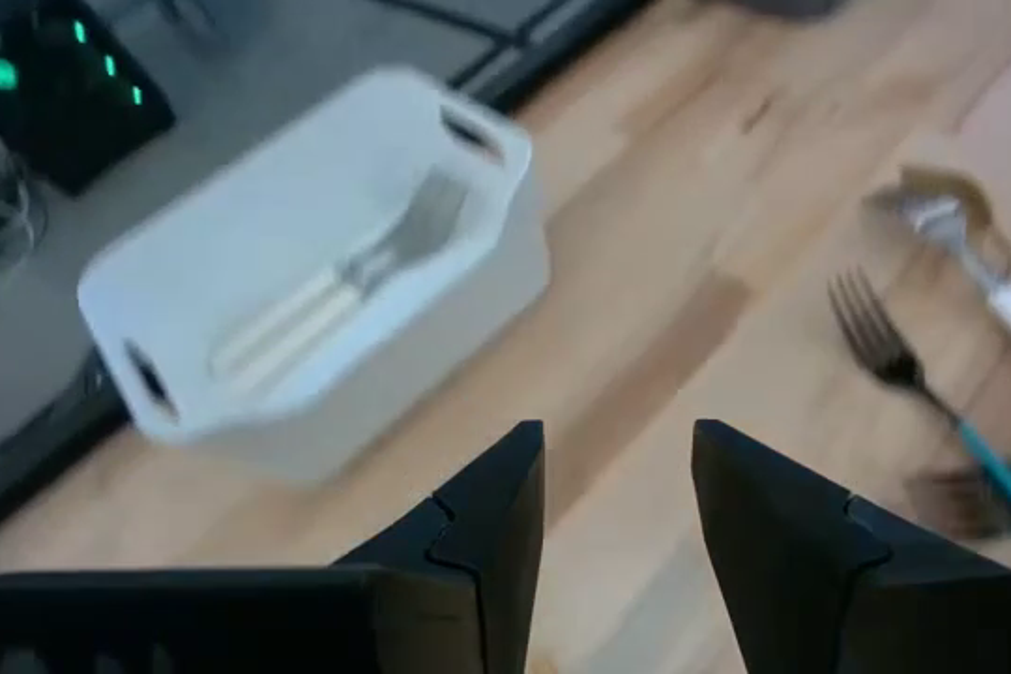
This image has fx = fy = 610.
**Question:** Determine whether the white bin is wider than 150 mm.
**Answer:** Yes.

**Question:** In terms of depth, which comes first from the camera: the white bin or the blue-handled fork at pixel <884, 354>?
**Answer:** The blue-handled fork.

